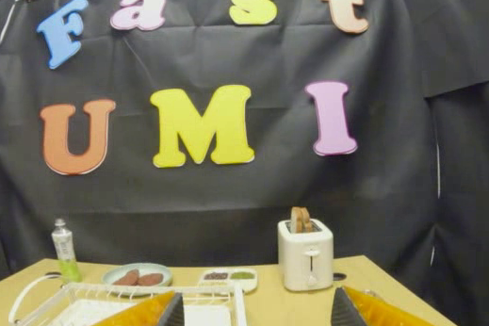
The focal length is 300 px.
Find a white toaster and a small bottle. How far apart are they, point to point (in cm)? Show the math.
White toaster: pixel (306, 247), depth ≈ 68.9 cm
Small bottle: pixel (63, 237), depth ≈ 67.6 cm
Gap in the image plane ≈ 63.4 cm
Depth gap = 68.9 - 67.6 = 1.3 cm
Straight-line distance = √(gap in the image plane² + depth gap²) = √(63.4² + 1.3²) = 63.4 cm
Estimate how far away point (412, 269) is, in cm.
104.1
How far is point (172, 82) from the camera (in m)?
0.96
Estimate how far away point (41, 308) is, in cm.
40.9
